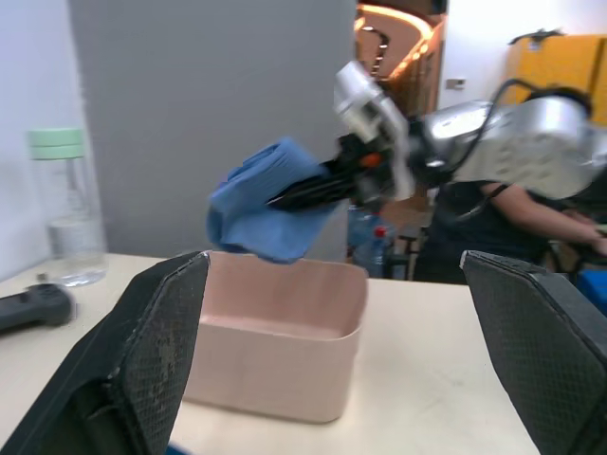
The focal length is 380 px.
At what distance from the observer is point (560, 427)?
0.213ft

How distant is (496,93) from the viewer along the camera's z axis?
0.31 m

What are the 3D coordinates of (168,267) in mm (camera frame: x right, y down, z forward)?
(-29, 9, 82)

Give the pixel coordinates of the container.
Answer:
[282, 327]

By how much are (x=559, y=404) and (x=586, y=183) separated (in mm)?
296

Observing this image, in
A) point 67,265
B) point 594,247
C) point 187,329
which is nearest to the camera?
point 187,329

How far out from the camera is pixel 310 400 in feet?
1.05

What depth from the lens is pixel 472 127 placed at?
12.00 inches

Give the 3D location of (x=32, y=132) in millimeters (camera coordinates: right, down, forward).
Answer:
(-383, -136, 534)

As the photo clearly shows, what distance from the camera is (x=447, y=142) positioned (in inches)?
12.11

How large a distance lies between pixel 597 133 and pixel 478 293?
27.8 cm

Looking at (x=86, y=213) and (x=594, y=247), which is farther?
(x=594, y=247)

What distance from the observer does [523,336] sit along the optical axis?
0.07m

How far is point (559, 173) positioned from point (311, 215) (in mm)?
202

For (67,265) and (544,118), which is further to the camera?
(67,265)

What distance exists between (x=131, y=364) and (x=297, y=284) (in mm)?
402

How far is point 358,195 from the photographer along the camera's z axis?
32.1cm

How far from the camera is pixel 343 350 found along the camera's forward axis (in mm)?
304
